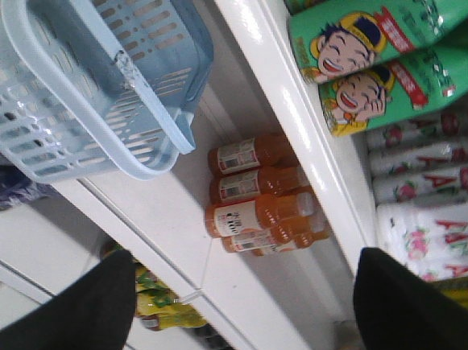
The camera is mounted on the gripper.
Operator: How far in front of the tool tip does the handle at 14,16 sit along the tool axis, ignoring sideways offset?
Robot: The handle at 14,16 is 0.209 m ahead.
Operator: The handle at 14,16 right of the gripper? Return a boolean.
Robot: false
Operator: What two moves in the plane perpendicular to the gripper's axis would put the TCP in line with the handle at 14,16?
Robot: Shift 0.164 m to the left and 0.075 m up.
